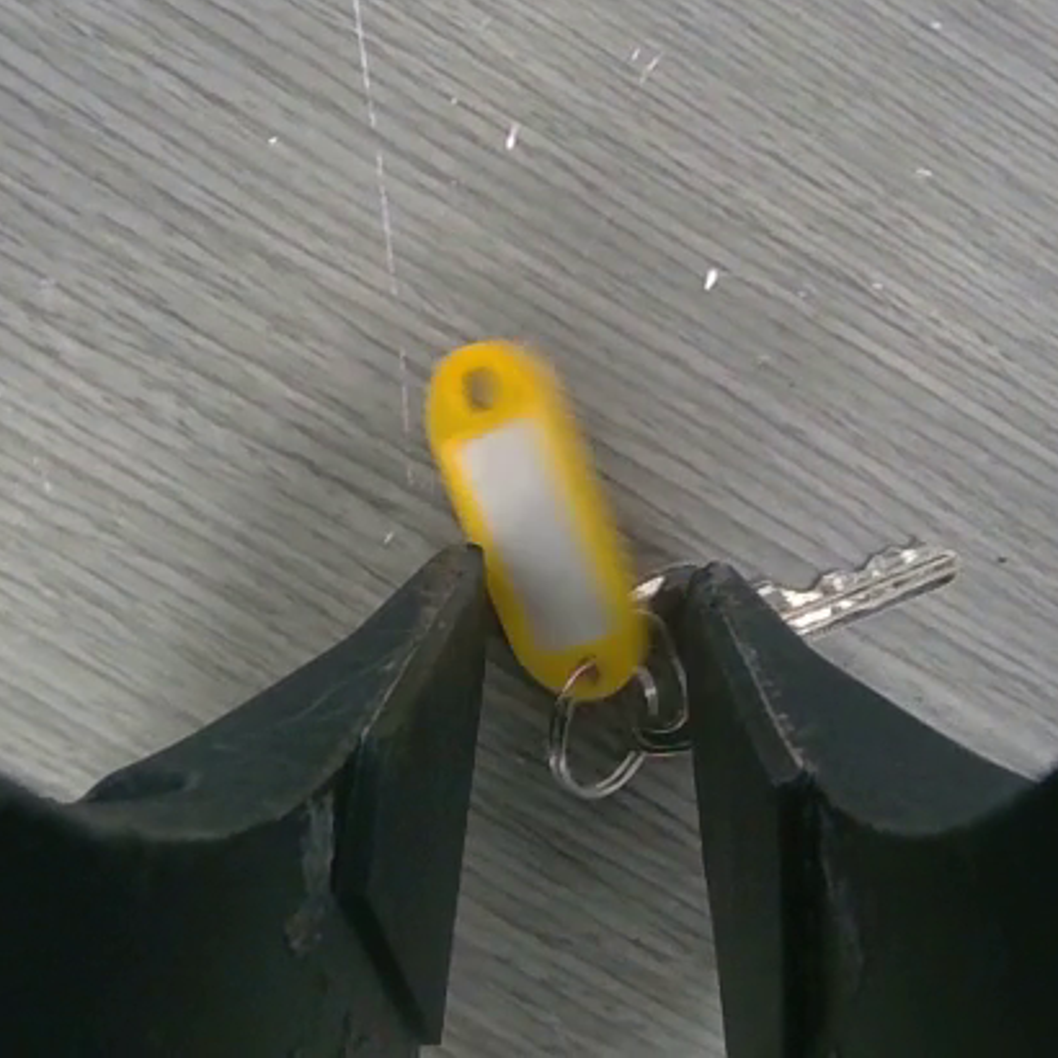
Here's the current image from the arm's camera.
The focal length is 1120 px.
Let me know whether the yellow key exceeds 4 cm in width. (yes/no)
No

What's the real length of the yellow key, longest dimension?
About 5 cm

